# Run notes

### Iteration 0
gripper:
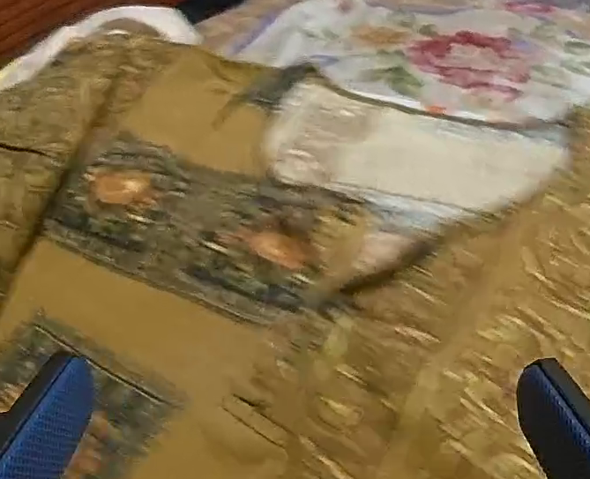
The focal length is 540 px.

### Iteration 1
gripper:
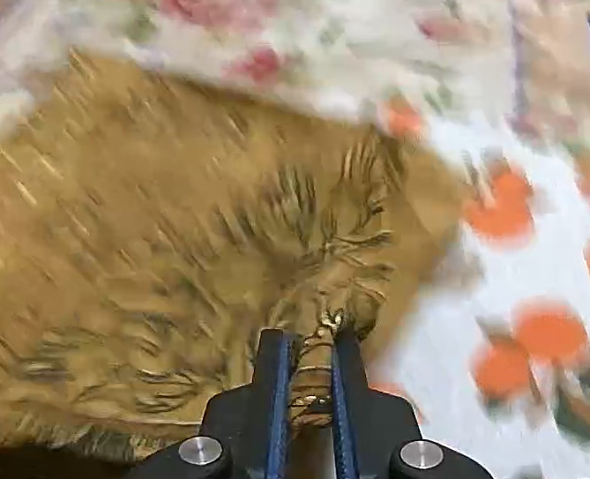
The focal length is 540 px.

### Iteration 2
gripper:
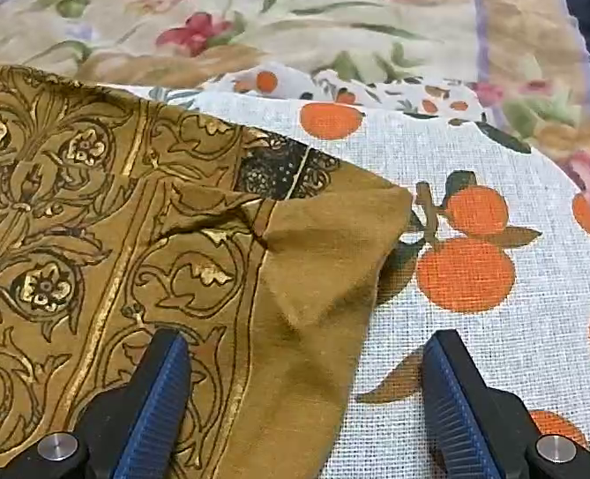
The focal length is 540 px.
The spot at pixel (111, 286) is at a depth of 13.7 centimetres.
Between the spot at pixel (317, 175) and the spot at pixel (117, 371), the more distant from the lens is the spot at pixel (317, 175).
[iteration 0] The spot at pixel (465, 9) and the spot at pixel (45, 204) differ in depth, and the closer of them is the spot at pixel (45, 204).
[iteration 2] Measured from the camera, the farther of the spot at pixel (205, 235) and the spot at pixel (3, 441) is the spot at pixel (205, 235).
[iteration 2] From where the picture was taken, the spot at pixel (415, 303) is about 13.6 centimetres away.
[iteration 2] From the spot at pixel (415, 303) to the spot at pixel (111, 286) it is 7.9 centimetres.
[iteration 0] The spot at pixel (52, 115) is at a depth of 31.3 centimetres.
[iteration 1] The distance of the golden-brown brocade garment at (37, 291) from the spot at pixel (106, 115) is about 10.0 centimetres.
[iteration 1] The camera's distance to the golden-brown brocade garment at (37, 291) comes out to 19.0 centimetres.
